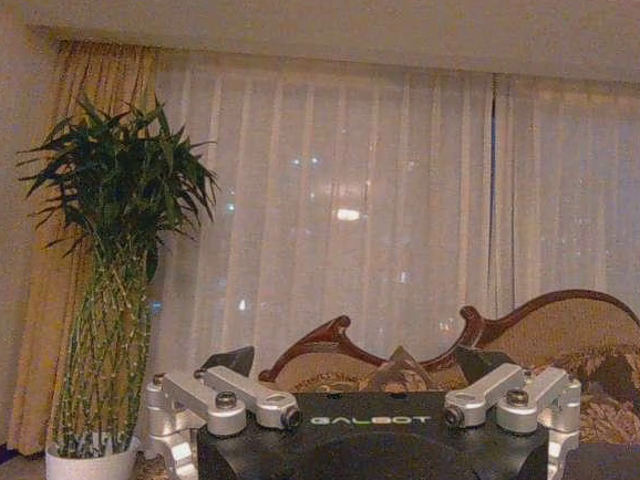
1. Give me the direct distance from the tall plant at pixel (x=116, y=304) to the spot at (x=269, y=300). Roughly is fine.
0.9 m
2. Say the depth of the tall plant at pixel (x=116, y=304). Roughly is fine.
1.8 m
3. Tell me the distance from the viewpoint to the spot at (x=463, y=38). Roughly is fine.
2.2 m
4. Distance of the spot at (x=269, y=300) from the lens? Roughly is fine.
2.6 m
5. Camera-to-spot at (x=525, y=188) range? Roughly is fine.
2.7 m
